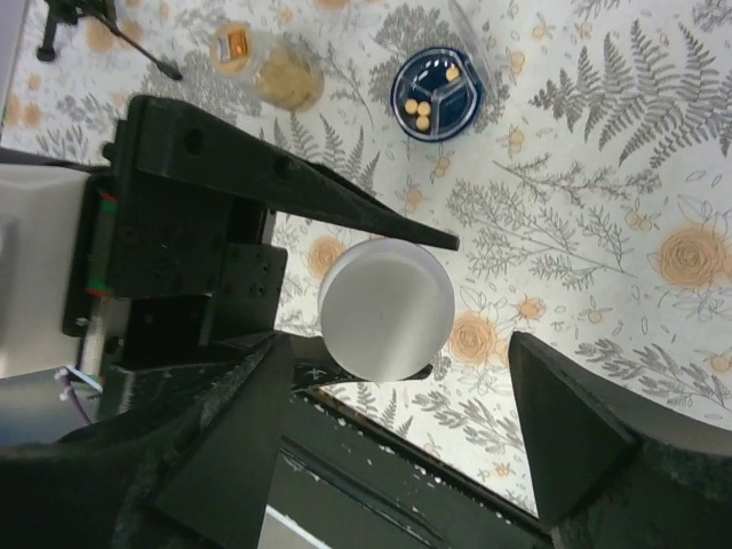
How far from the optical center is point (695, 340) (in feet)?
1.096

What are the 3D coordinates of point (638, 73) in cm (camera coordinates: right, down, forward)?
(19.6, -14.4, 34.1)

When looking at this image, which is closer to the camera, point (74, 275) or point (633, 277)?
point (74, 275)

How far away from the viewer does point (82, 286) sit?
0.156 m

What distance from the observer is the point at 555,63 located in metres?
0.364

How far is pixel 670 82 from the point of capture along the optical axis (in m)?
0.332

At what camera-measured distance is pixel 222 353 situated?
18.4 cm

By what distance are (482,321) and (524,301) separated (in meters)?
0.038

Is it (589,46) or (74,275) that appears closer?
(74,275)

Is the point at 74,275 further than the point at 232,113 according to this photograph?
No

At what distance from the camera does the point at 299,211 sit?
0.178 meters

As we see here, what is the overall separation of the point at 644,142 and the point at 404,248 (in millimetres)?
268

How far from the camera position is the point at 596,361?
36.3 centimetres

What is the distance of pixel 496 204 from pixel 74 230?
30.7 cm

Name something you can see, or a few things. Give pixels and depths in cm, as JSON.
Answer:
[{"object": "round blue case", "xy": [437, 66], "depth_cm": 38.8}]

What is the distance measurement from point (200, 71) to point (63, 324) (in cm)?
41.5

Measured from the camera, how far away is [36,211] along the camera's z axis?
0.138 metres

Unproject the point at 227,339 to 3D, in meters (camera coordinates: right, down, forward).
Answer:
(-0.057, 0.027, 0.208)
